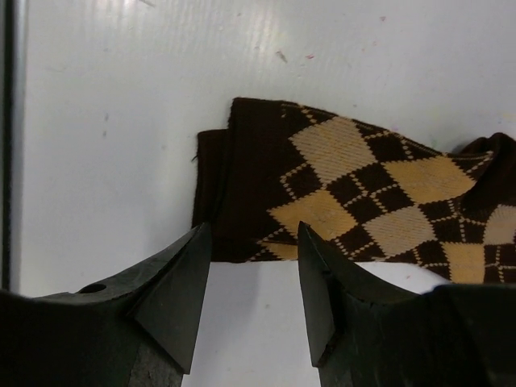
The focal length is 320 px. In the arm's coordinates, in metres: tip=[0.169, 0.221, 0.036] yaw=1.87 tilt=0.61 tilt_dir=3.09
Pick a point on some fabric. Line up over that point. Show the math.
Fabric: at (391, 199)
Spot straight below the gripper: (245, 214)
Error right in the picture ≈ 0.085 m
Error up in the picture ≈ 0.003 m
Picture right, in the arm's axes = (cos(yaw), sin(yaw)) = (cos(1.87), sin(1.87)) = (-0.295, 0.956)
Picture up, in the arm's axes = (-sin(yaw), cos(yaw)) = (-0.956, -0.295)
Move = error right × picture right + error up × picture up = 0.085 × (-0.295, 0.956) + 0.003 × (-0.956, -0.295) = (-0.028, 0.080) m
New position = tip + move = (0.169, 0.221) + (-0.028, 0.080) = (0.141, 0.301) m
Length of the move = √((-0.028)² + 0.080²) = 0.085 m
Lined up before moving (within 0.02 m)? 0.085 ≥ 0.02, so no
